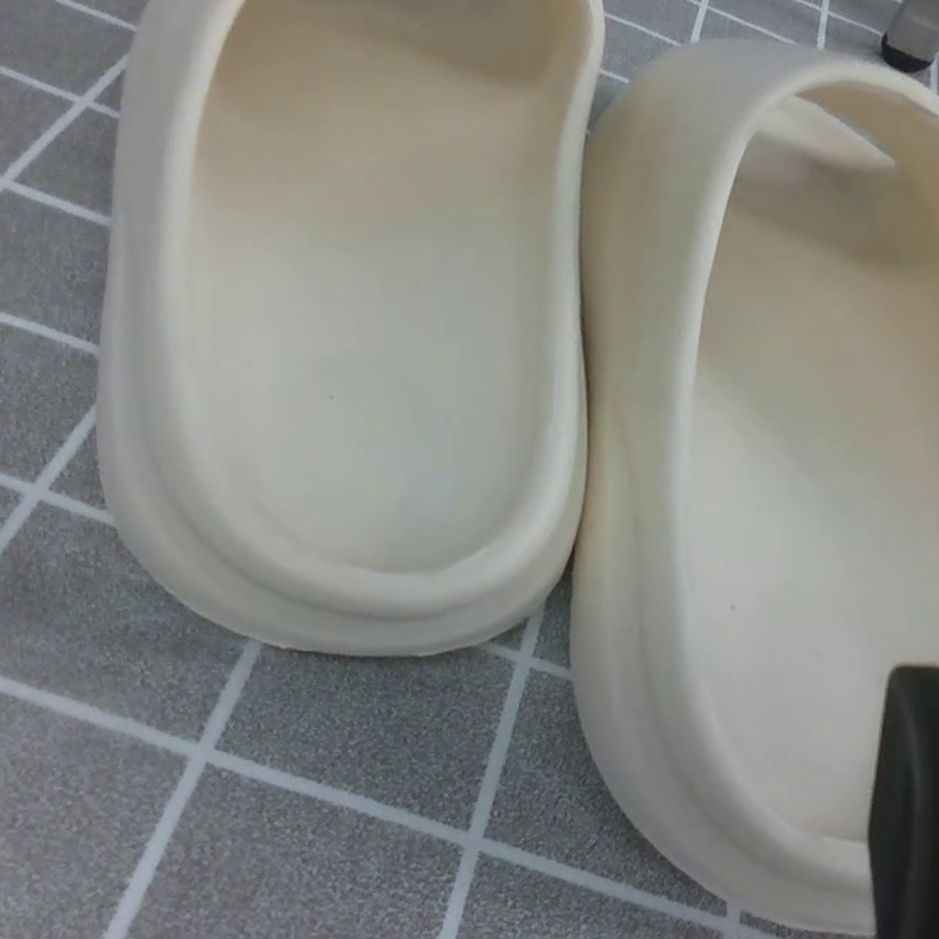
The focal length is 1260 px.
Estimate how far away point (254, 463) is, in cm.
23.3
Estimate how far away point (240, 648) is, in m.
0.233
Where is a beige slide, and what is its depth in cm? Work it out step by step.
Position in the image: (342, 448)
Opposite edges: (109, 279), (577, 299)
Apparent span = sqrt((577 - 109)^2 + (299 - 279)^2) = 468 px
True span: about 9.5 cm
Distance from the camera = focal length * true span / apparent span = 1260 * 9.5 / 468 = 25.6 cm
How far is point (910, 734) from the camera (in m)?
0.100
